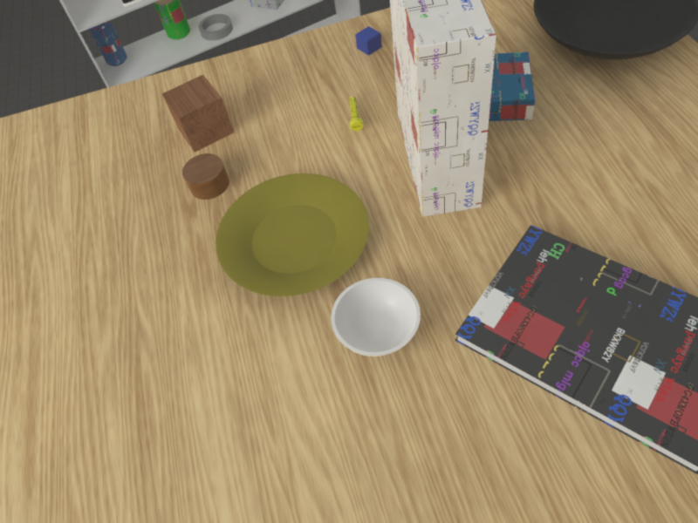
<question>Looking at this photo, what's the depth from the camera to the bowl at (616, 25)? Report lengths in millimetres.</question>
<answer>749 millimeters.</answer>
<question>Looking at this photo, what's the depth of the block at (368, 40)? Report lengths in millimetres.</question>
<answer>762 millimeters.</answer>
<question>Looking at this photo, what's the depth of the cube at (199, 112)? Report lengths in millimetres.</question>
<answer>681 millimeters.</answer>
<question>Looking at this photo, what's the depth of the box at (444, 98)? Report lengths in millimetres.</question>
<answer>498 millimeters.</answer>
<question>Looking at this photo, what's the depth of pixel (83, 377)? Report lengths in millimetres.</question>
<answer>558 millimeters.</answer>
